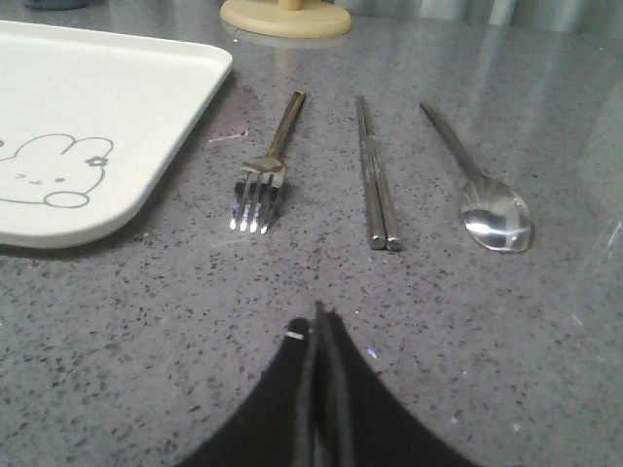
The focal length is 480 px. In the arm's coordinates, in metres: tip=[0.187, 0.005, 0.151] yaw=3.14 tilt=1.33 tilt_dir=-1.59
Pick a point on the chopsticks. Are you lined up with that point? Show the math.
Chopsticks: pixel (376, 180)
Where the gripper would land, going straight down: (315, 455)
Gap right in the picture ≈ 0.036 m
Gap up in the picture ≈ 0.154 m
Picture right, in the arm's axes = (cos(yaw), sin(yaw)) = (cos(3.14), sin(3.14)) = (-1.000, 0.002)
Picture up, in the arm's axes = (-sin(yaw), cos(yaw)) = (-0.002, -1.000)
Move = gap right × picture right + gap up × picture up = 0.036 × (-1.000, 0.002) + 0.154 × (-0.002, -1.000) = (-0.036, -0.154) m
Goal = tip + move = (0.187, 0.005) + (-0.036, -0.154) = (0.151, -0.149) m
Distance to move = √((-0.036)² + (-0.154)²) = 0.158 m
Lined up (within 0.02 m)? 0.158 ≥ 0.02, so no
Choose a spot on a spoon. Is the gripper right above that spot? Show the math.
Spoon: pixel (481, 184)
Where the gripper would land, going straight down: (315, 455)
Gap right in the picture ≈ 0.095 m
Gap up in the picture ≈ 0.154 m
Picture right, in the arm's axes = (cos(yaw), sin(yaw)) = (cos(3.14), sin(3.14)) = (-1.000, 0.002)
Picture up, in the arm's axes = (-sin(yaw), cos(yaw)) = (-0.002, -1.000)
Move = gap right × picture right + gap up × picture up = 0.095 × (-1.000, 0.002) + 0.154 × (-0.002, -1.000) = (-0.095, -0.154) m
Goal = tip + move = (0.187, 0.005) + (-0.095, -0.154) = (0.092, -0.149) m
Distance to move = √((-0.095)² + (-0.154)²) = 0.181 m
Lined up (within 0.02 m)? 0.181 ≥ 0.02, so no
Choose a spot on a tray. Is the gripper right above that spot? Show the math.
Tray: pixel (89, 125)
Where the gripper would land, going straight down: (315, 455)
Gap right in the picture ≈ -0.134 m
Gap up in the picture ≈ 0.198 m
Picture right, in the arm's axes = (cos(yaw), sin(yaw)) = (cos(3.14), sin(3.14)) = (-1.000, 0.002)
Picture up, in the arm's axes = (-sin(yaw), cos(yaw)) = (-0.002, -1.000)
Move = gap right × picture right + gap up × picture up = -0.134 × (-1.000, 0.002) + 0.198 × (-0.002, -1.000) = (0.134, -0.198) m
Goal = tip + move = (0.187, 0.005) + (0.134, -0.198) = (0.321, -0.193) m
Distance to move = √(0.134² + (-0.198)²) = 0.239 m
Lined up (within 0.02 m)? 0.239 ≥ 0.02, so no
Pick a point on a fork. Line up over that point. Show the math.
Fork: pixel (264, 174)
Where the gripper would land, going straight down: (315, 455)
Gap right in the picture ≈ -0.023 m
Gap up in the picture ≈ 0.127 m
Picture right, in the arm's axes = (cos(yaw), sin(yaw)) = (cos(3.14), sin(3.14)) = (-1.000, 0.002)
Picture up, in the arm's axes = (-sin(yaw), cos(yaw)) = (-0.002, -1.000)
Move = gap right × picture right + gap up × picture up = -0.023 × (-1.000, 0.002) + 0.127 × (-0.002, -1.000) = (0.023, -0.127) m
Goal = tip + move = (0.187, 0.005) + (0.023, -0.127) = (0.210, -0.122) m
Distance to move = √(0.023² + (-0.127)²) = 0.129 m
Lined up before the move (within 0.02 m)? 0.129 ≥ 0.02, so no
